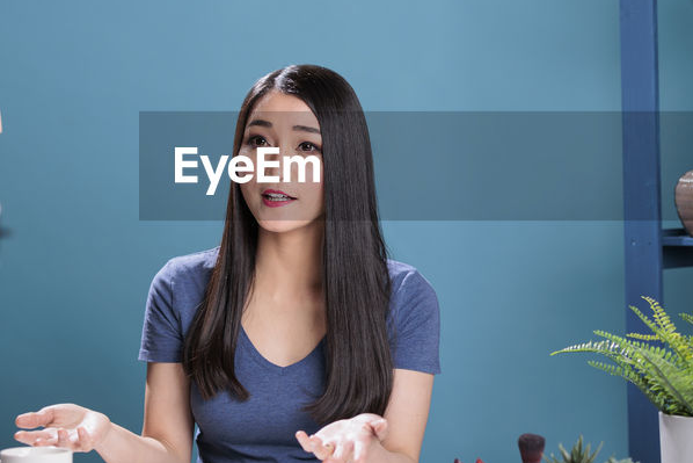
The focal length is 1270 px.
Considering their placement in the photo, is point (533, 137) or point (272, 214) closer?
point (272, 214)

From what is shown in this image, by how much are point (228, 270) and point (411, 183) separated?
0.88m

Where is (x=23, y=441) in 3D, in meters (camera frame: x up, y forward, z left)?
(-0.28, 1.74, 0.44)

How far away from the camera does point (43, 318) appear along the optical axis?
3134mm

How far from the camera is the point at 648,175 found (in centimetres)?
252

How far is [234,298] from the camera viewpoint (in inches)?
86.5

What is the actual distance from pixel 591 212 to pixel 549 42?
0.41 meters

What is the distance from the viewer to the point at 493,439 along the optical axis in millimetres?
3024

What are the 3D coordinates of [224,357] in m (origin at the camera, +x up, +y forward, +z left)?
(-0.21, 2.15, 0.20)

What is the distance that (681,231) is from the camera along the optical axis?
2.60 m

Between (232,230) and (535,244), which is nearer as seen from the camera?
(232,230)

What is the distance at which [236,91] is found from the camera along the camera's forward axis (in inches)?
119

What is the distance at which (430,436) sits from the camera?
3.04 metres

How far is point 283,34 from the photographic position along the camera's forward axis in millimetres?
3021

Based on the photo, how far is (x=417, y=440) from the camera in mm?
2101

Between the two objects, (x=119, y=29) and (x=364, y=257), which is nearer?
(x=364, y=257)

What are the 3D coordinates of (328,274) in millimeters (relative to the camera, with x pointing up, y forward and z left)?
(-72, 2158, 30)

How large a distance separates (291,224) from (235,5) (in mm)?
1020

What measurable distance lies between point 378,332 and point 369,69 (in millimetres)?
1006

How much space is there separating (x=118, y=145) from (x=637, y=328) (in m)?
1.30

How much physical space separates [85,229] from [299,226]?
104cm
